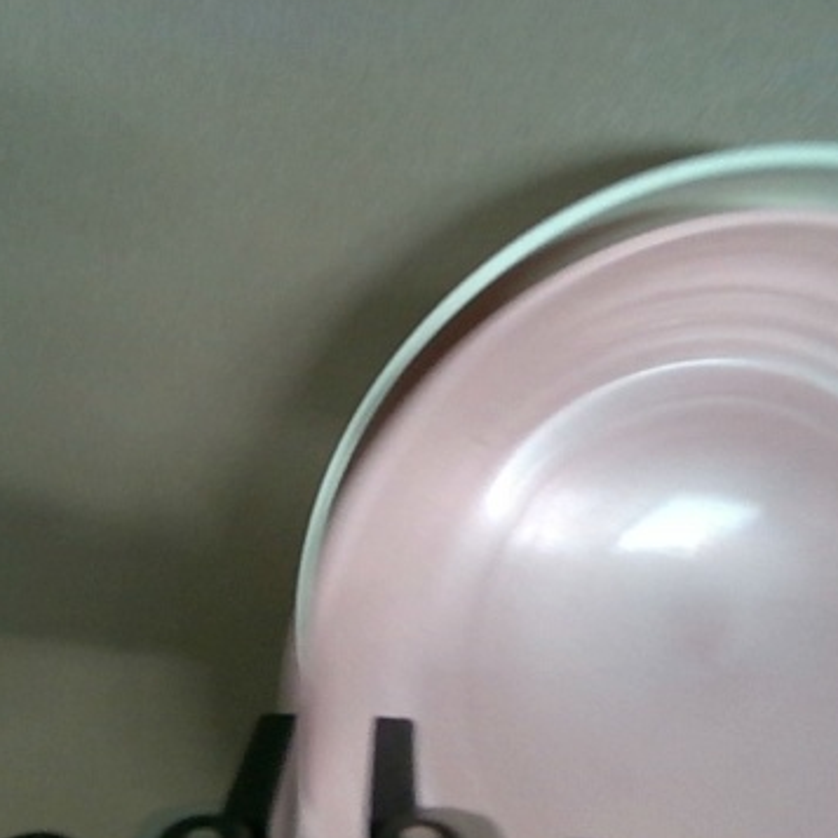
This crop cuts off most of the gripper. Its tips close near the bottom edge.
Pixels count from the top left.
Q1. Estimate the left/right move needed to align the gripper with the pink plate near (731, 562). (in cm) A rough figure will do.
A1. Just about 8 cm right.

Q2. How far is the pink plate from where the picture was taken? (in cm) A rough figure will do.
A2. I'd say 20 cm.

Q3. Where does the pink plate lie vertically with respect to the gripper's line of approach, according to the wrist camera? (in cm) A rough figure will do.
A3. About 4 cm up.

